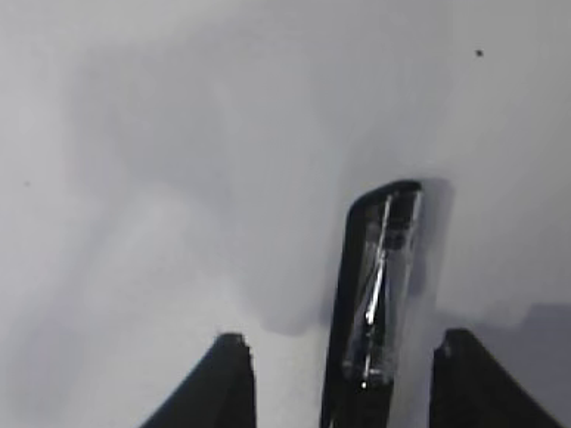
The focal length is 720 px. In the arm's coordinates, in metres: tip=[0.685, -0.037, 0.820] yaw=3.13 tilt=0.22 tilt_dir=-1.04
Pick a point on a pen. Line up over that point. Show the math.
Pen: pixel (369, 362)
Where the gripper would land: (346, 315)
Offset right in the image ≈ 0.004 m
Offset up in the image ≈ -0.009 m
Image right, in the arm's axes = (cos(yaw), sin(yaw)) = (cos(3.13), sin(3.13)) = (-1.000, 0.012)
Image up, in the arm's axes = (-sin(yaw), cos(yaw)) = (-0.012, -1.000)
Move = offset right × image right + offset up × image up = 0.004 × (-1.000, 0.012) + (-0.009) × (-0.012, -1.000) = (-0.004, 0.009) m
Target = tip + move = (0.685, -0.037) + (-0.004, 0.009) = (0.681, -0.028) m
Distance to move = √((-0.004)² + 0.009²) = 0.010 m
Lined up already (within 0.02 m)? 0.010 < 0.02, so yes
